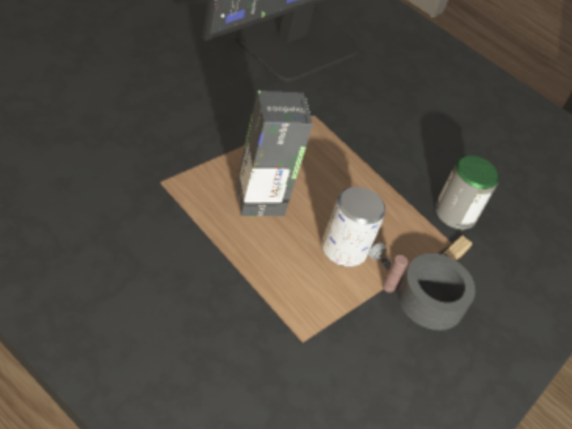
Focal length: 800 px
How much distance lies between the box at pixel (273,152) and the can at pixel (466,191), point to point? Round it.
about 13 inches
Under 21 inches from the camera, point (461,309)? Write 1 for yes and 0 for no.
0
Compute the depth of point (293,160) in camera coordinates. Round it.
about 47 inches
